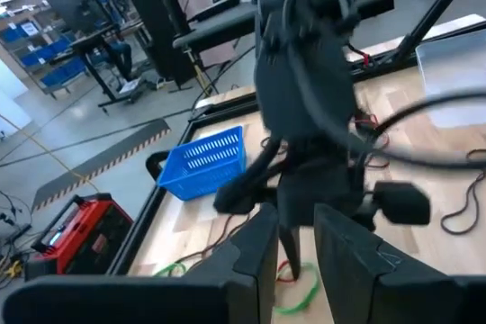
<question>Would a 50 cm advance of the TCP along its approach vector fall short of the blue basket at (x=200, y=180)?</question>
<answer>No</answer>
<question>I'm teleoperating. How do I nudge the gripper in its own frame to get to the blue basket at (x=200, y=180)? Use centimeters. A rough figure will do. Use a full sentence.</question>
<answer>In gripper coordinates, the offset from the fingertips to the blue basket at (x=200, y=180) is 13 cm left, 14 cm down and 35 cm forward.</answer>
